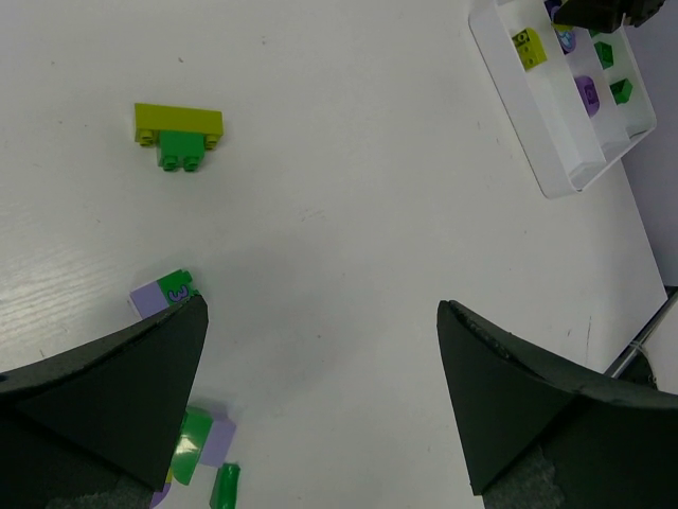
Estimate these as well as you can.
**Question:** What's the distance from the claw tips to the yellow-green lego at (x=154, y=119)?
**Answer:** 23.5 centimeters.

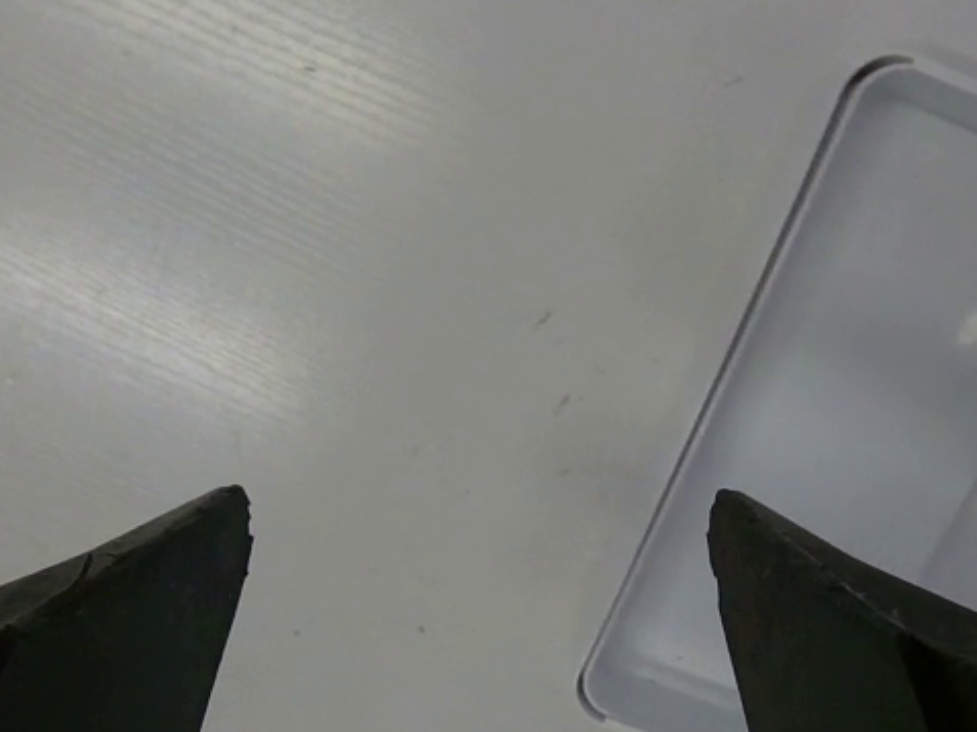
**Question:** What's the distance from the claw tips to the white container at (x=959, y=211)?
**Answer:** 25.2 centimeters.

